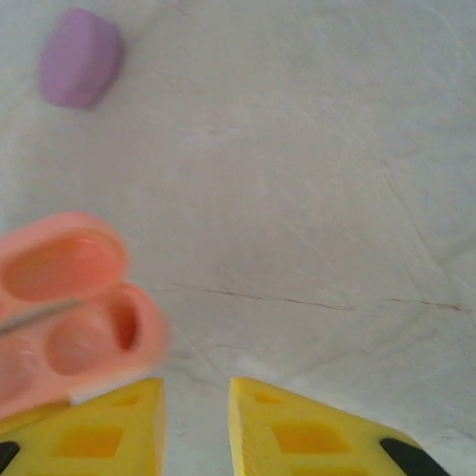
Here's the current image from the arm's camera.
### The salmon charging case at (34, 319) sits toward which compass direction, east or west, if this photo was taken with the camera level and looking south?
east

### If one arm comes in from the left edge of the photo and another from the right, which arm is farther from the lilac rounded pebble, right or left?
right

